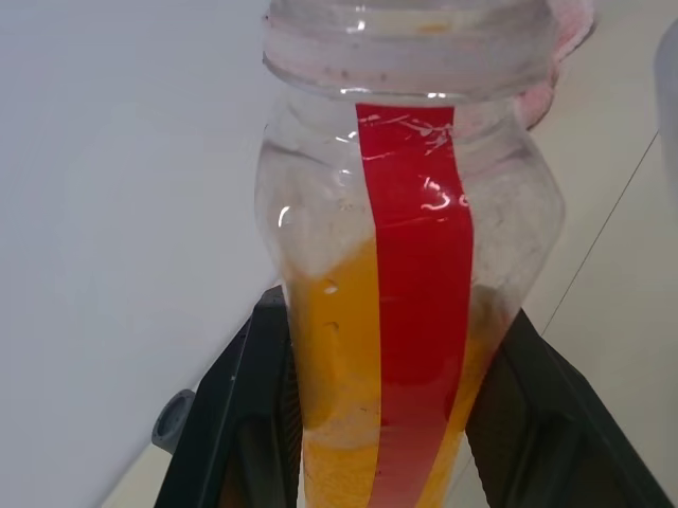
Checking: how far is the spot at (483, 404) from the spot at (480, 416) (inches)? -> Around 0.1 in
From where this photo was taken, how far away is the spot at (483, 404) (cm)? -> Around 6.8 cm
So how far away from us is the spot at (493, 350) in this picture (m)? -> Around 0.066 m
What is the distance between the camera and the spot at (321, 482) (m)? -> Around 0.081 m
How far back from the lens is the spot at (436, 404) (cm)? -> Around 6.7 cm
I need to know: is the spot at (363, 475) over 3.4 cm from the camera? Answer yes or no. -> Yes
